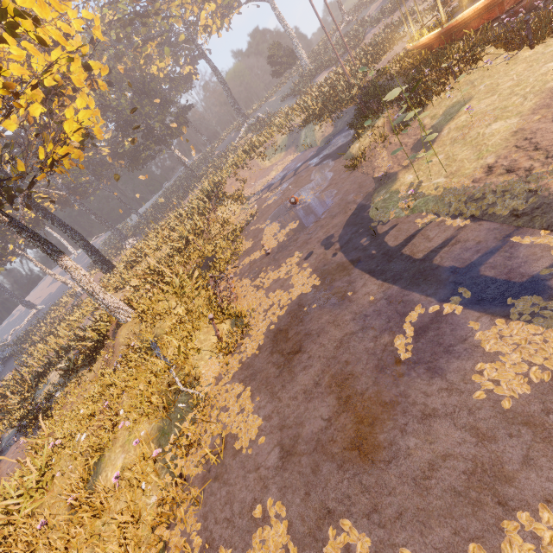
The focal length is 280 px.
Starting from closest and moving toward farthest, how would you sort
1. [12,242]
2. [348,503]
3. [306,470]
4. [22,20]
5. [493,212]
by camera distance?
[348,503] < [306,470] < [493,212] < [22,20] < [12,242]

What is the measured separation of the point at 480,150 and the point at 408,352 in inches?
216

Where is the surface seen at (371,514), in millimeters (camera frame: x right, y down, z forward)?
(1174, 2928, 3400)

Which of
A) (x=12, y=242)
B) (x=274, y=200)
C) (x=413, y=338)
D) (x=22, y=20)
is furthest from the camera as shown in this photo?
(x=12, y=242)

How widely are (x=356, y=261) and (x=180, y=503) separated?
21.1 feet

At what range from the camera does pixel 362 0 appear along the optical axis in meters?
45.3

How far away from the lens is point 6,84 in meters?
7.37

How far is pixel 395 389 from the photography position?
14.1 ft

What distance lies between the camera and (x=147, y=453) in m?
6.48

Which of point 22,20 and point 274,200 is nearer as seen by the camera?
point 22,20

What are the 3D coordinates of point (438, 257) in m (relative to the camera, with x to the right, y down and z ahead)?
(3.30, -0.38, 5.63)

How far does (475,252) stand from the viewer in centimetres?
516

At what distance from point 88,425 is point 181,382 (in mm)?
4016

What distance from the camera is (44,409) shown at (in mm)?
11969

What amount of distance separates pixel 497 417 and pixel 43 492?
1108 centimetres

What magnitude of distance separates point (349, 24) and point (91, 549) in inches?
2438

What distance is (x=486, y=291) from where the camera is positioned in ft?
14.7

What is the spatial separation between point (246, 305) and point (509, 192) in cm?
726

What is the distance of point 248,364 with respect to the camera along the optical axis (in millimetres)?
7066

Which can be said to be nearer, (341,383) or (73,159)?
(341,383)

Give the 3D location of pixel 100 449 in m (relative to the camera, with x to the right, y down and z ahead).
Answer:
(-4.86, 4.78, 7.64)

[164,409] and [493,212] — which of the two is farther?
[164,409]

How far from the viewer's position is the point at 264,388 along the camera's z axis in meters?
6.09
